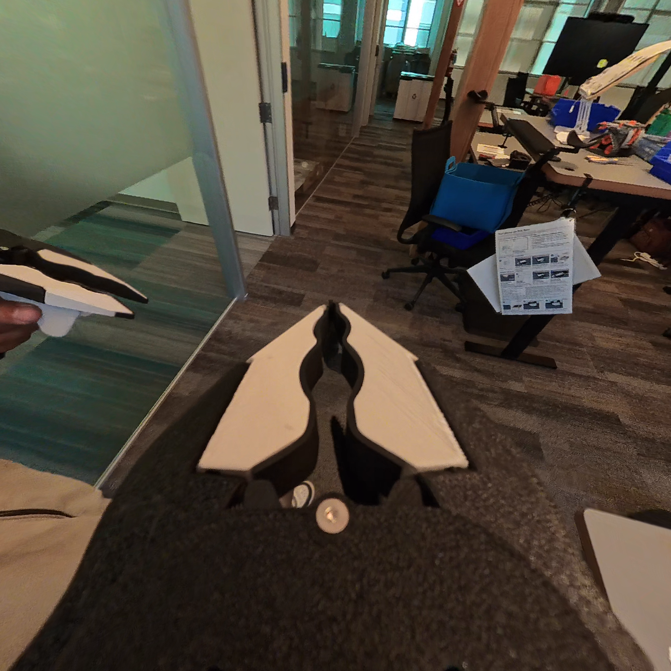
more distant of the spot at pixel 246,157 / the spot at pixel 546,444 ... the spot at pixel 246,157
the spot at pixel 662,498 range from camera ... 1.33 metres
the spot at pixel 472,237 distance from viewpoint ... 1.68 metres
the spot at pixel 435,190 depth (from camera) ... 1.91 metres
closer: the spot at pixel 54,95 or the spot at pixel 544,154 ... the spot at pixel 54,95
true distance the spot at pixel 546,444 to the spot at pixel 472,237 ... 1.21 metres
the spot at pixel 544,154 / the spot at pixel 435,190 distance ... 0.78 metres
